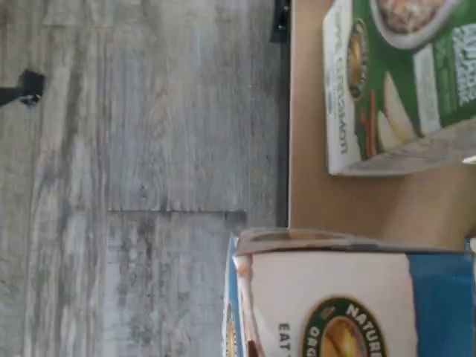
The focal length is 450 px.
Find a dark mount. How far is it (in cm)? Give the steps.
Location: (28, 91)
Opposite edges: (22, 73), (22, 102)
Size in the image = 102 − 73 = 29 px
Actual size ≈ 2.8 cm
Depth = focal length × actual size / size in the image = 450 × 2.8 / 29 = 43.4 cm
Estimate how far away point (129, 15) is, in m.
0.445
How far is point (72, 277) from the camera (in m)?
0.413
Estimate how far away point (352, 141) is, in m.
0.296
